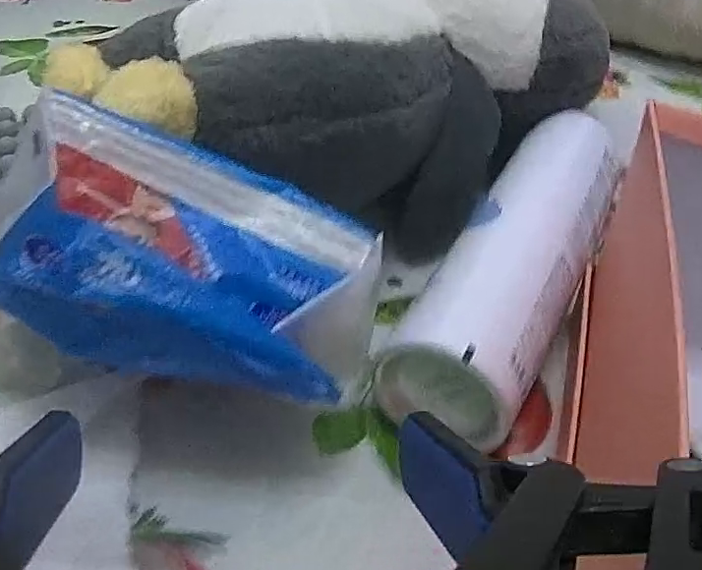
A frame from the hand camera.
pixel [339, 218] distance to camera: 26.4 centimetres.
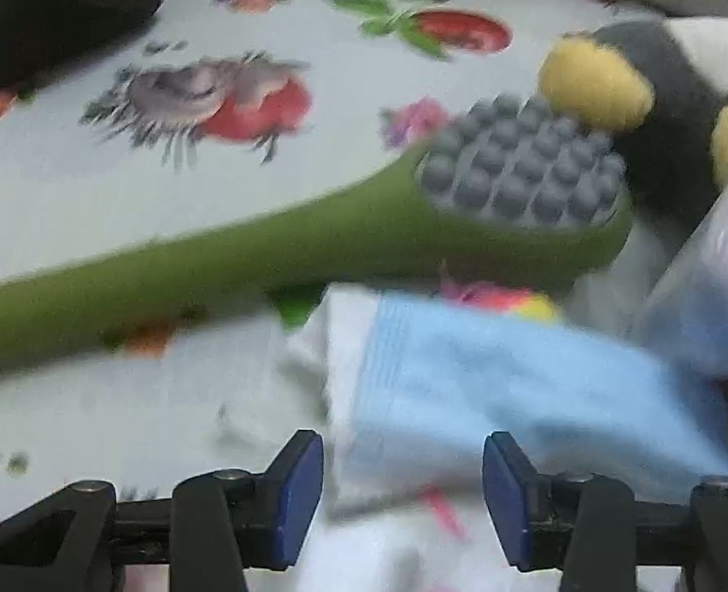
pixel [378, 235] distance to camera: 25.2 centimetres.
